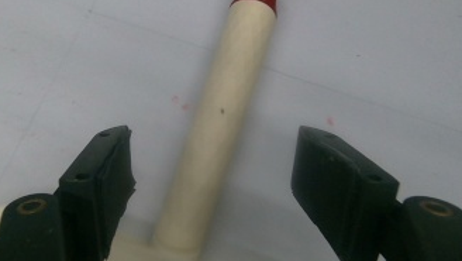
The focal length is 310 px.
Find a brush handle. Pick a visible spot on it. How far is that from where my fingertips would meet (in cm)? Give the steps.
Where the fingertips would meet: at (212, 157), depth ≈ 11.2 cm
Brush handle: at (180, 229), depth ≈ 12.8 cm
Ahead = object depth - fingertip depth = 12.8 - 11.2 = 1.6 cm
Right of the fingertips ≈ -1.2 cm
Down from the fingertips ≈ 3.1 cm
Distance = √(ahead² + right² + down²) = √(1.6² + (-1.2)² + 3.1²) = 3.7 cm
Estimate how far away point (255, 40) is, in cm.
14.4
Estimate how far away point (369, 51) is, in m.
0.162
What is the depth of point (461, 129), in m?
0.152
